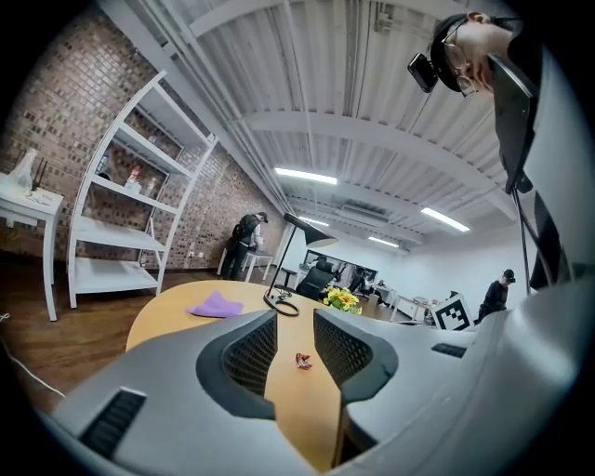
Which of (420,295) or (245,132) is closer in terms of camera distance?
(245,132)

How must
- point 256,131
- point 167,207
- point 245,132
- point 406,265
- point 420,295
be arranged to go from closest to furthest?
point 167,207 < point 245,132 < point 256,131 < point 420,295 < point 406,265

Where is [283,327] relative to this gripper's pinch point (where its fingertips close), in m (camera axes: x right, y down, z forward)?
(-0.059, 0.294, 0.374)

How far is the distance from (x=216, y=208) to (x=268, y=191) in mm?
1865

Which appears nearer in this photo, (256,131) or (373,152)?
(373,152)

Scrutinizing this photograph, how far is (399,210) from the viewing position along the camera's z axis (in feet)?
9.309

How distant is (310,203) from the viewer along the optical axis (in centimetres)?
482.1

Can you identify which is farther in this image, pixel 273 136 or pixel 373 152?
pixel 273 136

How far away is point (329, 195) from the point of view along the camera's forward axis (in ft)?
13.186

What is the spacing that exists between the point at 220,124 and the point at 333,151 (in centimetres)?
203.0

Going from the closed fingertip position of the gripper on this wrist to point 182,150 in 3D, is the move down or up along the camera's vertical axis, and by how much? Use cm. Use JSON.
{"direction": "up", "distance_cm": 124.6}

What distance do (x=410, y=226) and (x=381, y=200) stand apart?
6.754 feet

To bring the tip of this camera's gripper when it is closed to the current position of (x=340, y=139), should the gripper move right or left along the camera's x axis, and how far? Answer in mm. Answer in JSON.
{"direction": "right", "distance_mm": 718}

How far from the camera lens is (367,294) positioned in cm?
509.7

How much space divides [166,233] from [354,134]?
9.721 feet

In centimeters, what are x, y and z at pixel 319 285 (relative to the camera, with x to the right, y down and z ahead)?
(34.5, 73.7, 204.4)

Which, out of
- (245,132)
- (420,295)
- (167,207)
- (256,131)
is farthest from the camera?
(420,295)

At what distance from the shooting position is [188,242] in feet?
6.680

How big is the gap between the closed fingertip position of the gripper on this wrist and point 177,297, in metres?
0.535

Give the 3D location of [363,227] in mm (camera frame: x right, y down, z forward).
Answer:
(2402, -353, 4722)

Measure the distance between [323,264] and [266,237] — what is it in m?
3.131

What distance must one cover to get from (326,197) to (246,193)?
2.360 m

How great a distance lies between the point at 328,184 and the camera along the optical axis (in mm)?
3178

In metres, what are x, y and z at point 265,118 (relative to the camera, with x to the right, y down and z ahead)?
(-0.484, -1.855, 1.785)

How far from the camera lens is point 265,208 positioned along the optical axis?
171.47 inches

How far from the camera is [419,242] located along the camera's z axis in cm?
387.1

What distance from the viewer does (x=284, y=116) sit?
171.8 cm
